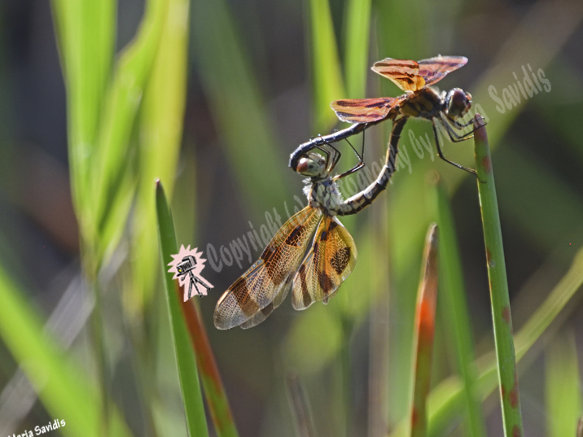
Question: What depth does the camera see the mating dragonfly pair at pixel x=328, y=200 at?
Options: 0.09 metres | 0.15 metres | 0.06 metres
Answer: 0.15 metres

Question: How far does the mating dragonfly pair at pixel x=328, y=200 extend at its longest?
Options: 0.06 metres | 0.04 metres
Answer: 0.06 metres

